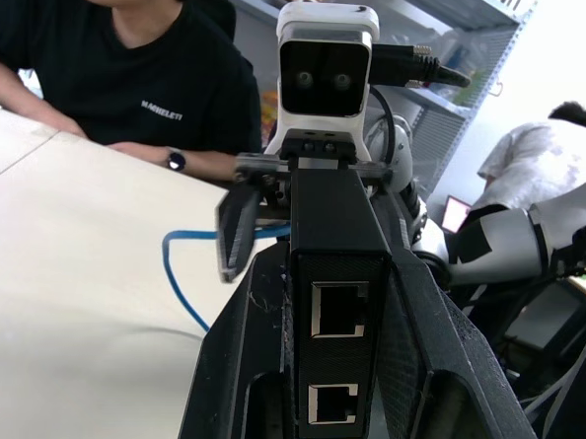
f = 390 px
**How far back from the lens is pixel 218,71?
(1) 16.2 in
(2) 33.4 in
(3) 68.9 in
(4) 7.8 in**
(2) 33.4 in

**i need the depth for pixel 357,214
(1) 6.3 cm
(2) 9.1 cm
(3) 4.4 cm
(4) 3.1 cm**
(2) 9.1 cm

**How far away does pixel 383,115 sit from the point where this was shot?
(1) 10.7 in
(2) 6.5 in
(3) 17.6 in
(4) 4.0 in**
(1) 10.7 in

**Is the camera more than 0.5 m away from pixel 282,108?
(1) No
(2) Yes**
(1) No

